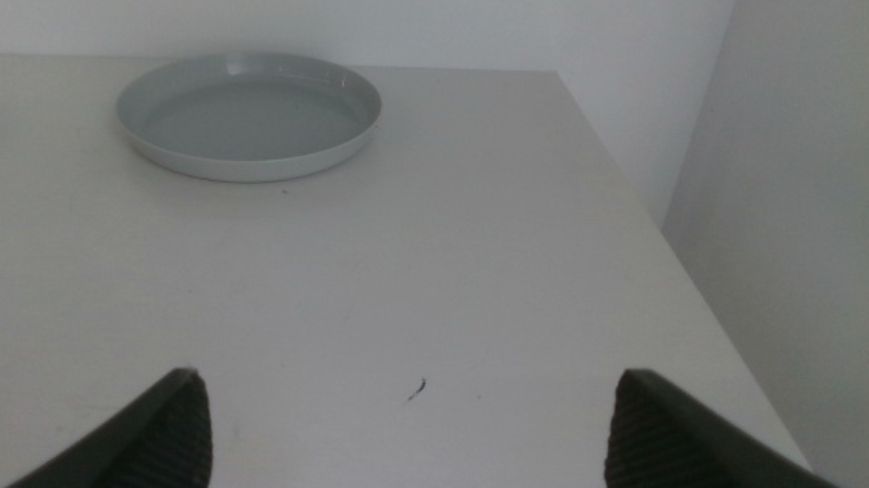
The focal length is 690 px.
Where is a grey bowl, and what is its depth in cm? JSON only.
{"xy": [240, 117], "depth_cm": 52.2}
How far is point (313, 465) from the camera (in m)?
0.28
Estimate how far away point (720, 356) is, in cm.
33.4
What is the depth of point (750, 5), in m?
0.58
